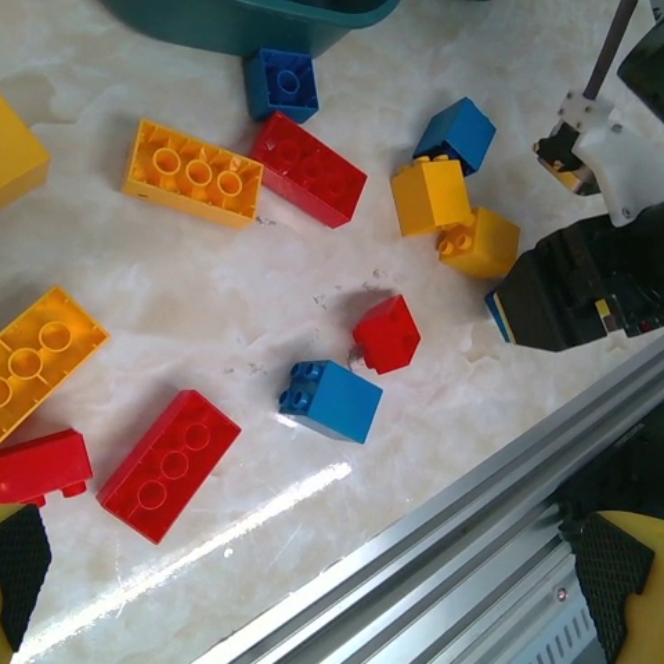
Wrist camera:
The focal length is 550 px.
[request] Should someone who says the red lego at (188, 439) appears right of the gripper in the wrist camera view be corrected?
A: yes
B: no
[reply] A
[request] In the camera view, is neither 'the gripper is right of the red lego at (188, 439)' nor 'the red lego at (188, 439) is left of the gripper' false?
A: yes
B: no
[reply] A
